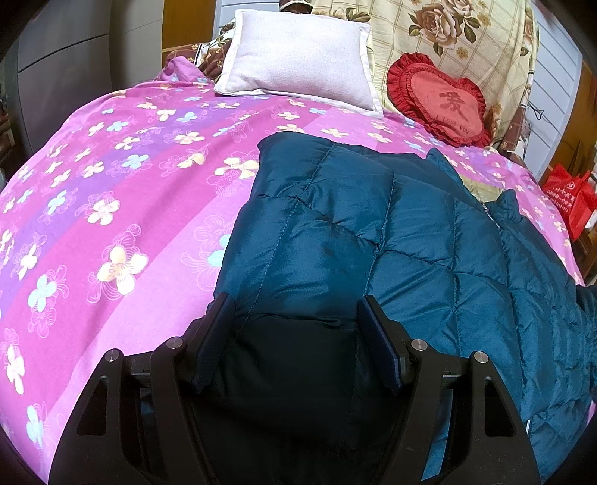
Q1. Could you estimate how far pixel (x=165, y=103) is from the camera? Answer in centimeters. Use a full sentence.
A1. Pixel (x=165, y=103) appears at a camera distance of 35.5 cm.

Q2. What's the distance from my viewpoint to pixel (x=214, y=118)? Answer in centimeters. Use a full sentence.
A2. The camera is separated from pixel (x=214, y=118) by 31.3 cm.

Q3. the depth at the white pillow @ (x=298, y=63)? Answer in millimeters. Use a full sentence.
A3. Seen from the camera, the white pillow @ (x=298, y=63) lies at a depth of 420 mm.

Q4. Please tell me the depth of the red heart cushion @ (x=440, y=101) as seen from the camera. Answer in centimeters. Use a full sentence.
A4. The red heart cushion @ (x=440, y=101) appears at a camera distance of 54.2 cm.

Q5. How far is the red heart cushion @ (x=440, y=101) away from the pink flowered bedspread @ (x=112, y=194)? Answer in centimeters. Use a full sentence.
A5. The Euclidean distance from the red heart cushion @ (x=440, y=101) to the pink flowered bedspread @ (x=112, y=194) measures 87.4 cm.

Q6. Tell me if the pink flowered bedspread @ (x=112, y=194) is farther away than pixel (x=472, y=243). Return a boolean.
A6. true

